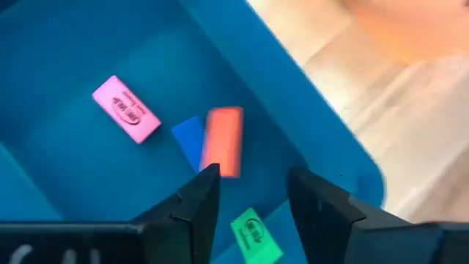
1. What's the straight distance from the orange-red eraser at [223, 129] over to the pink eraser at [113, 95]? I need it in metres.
My estimate is 0.082 metres.
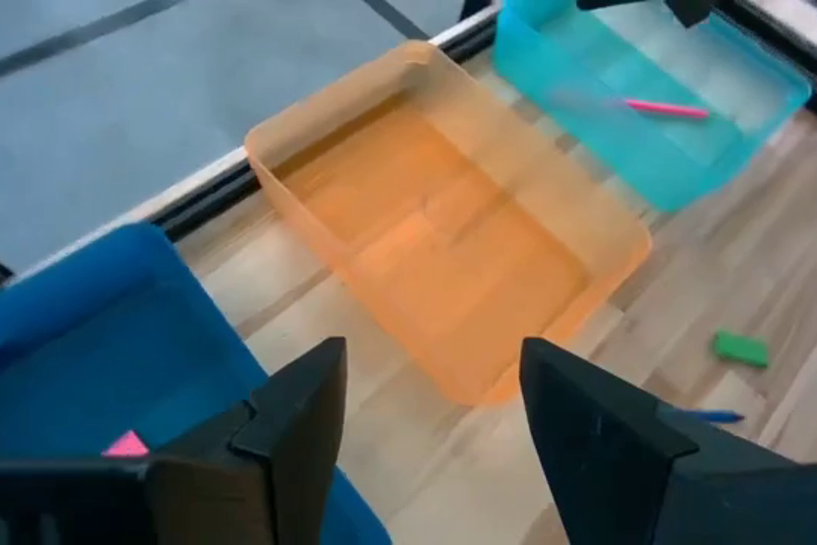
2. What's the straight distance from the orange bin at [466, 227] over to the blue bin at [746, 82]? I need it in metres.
My estimate is 0.390 metres.
